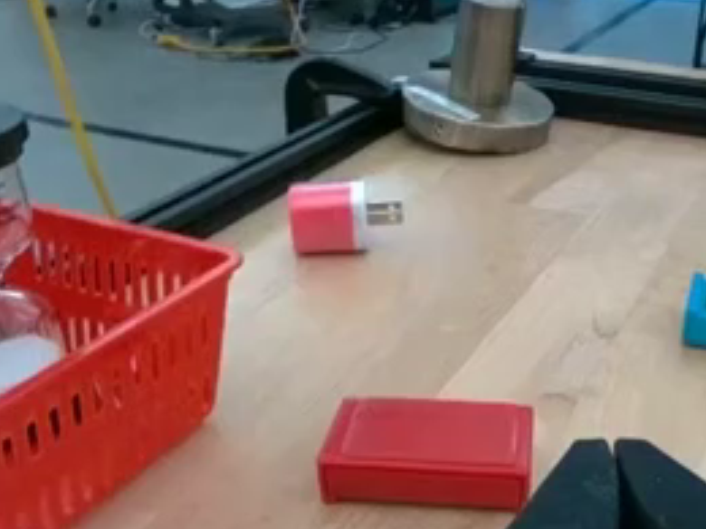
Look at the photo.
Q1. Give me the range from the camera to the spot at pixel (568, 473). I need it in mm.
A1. 90 mm.

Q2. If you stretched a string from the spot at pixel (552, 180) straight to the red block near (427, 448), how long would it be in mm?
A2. 263 mm.

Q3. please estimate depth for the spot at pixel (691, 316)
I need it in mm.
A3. 316 mm.

